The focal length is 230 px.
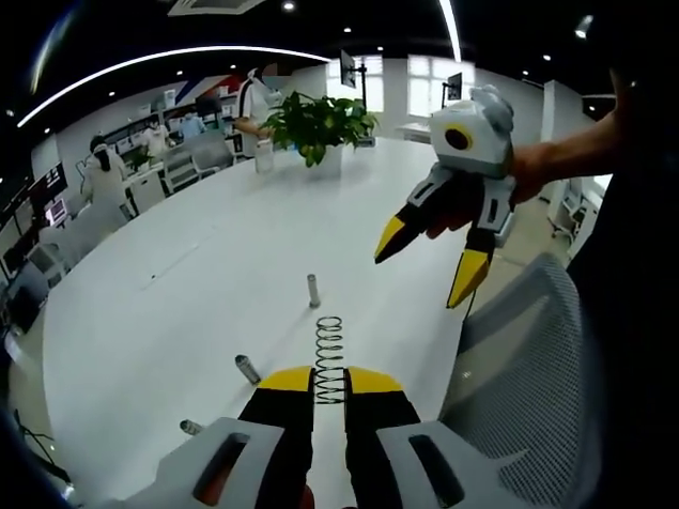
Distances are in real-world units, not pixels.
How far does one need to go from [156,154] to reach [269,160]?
3292 mm

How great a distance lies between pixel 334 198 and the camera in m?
0.646

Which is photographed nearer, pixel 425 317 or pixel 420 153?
pixel 425 317

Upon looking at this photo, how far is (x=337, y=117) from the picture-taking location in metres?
0.629

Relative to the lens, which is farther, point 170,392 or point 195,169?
point 195,169

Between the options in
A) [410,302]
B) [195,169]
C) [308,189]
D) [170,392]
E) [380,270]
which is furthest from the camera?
[195,169]

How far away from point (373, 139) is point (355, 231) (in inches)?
42.70

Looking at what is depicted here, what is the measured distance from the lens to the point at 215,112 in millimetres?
2964

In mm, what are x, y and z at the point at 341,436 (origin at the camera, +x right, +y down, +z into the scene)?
(4, 191, 181)

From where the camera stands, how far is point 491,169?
0.158 m

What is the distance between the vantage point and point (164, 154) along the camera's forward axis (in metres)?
1.946

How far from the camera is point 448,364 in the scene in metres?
0.243

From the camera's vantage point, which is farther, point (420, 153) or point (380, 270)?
point (420, 153)

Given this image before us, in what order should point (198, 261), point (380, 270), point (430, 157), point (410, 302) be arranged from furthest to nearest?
1. point (430, 157)
2. point (198, 261)
3. point (380, 270)
4. point (410, 302)

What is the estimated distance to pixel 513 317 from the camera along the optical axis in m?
0.216

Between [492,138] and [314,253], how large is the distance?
359mm

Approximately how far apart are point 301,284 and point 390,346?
17.7cm

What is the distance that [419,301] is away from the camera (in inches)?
13.09

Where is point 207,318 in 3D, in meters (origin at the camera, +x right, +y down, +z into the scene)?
(-0.211, 0.100, 0.308)

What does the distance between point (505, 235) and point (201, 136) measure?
263.0cm

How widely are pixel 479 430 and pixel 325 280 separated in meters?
0.323

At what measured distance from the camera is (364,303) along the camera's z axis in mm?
334

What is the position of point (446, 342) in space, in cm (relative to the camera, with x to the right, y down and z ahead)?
(14.8, 12.0, 26.9)
